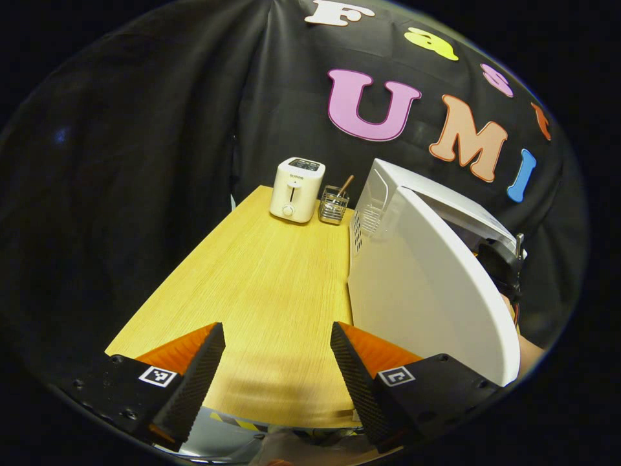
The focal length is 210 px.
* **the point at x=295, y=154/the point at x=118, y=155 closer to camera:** the point at x=118, y=155
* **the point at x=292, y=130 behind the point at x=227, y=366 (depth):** 45.1 cm
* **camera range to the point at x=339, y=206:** 60.9 cm
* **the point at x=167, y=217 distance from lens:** 47.8 cm
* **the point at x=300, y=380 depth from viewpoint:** 21.2 cm
